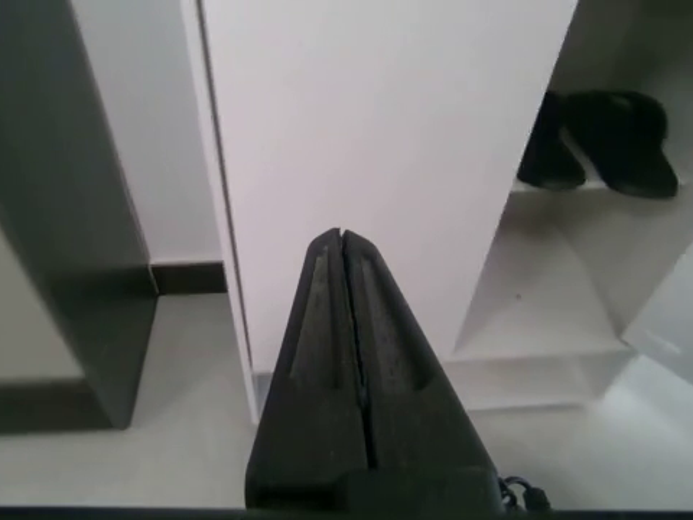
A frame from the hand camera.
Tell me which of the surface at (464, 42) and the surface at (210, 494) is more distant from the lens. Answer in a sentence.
The farther one is the surface at (210, 494).
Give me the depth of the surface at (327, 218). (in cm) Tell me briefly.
Depth: 39.7 centimetres.
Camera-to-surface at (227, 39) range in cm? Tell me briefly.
About 28.8 centimetres.
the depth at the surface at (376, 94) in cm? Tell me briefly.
Somewhere near 32.7 centimetres.
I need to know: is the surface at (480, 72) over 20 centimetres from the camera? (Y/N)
Y.
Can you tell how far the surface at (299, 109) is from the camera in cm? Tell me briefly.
About 32.6 centimetres.
